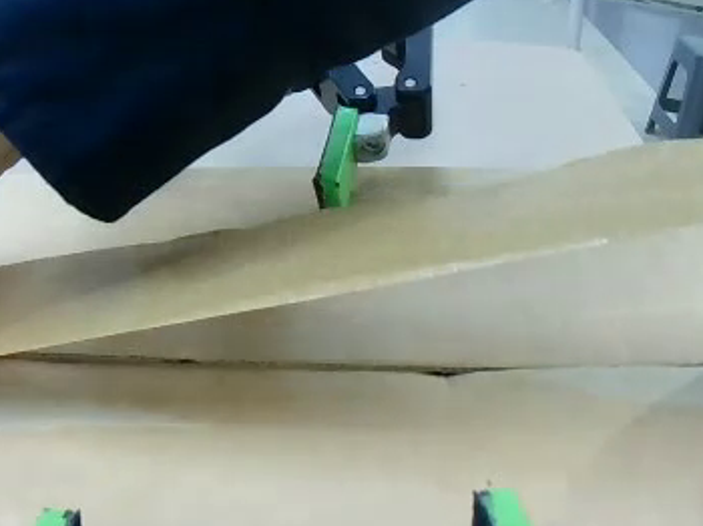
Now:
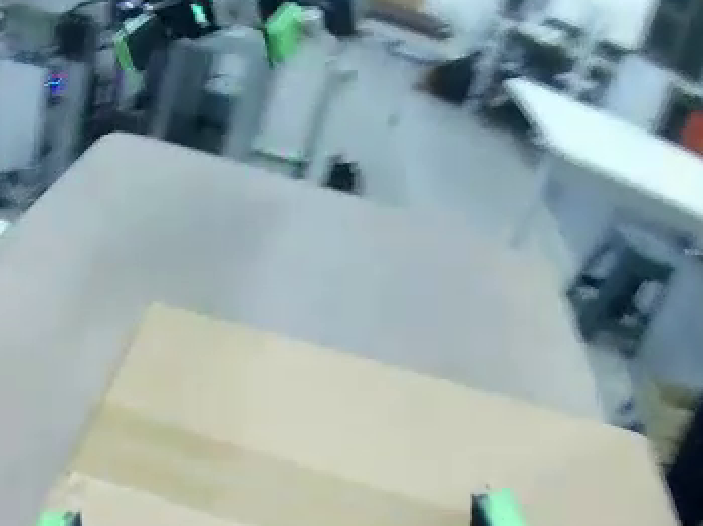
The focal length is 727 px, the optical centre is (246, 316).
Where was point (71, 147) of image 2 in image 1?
hidden
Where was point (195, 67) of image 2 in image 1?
out of view
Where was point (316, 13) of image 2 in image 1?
out of view
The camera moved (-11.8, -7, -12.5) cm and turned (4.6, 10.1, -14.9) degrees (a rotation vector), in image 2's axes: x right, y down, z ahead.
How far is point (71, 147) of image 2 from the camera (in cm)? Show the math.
Same point in image 1: hidden, so can't triangulate
Estimated depth: about 223.5 cm
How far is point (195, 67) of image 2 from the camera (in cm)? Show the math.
Same point in image 1: out of view, so can't triangulate
Estimated depth: about 220.2 cm
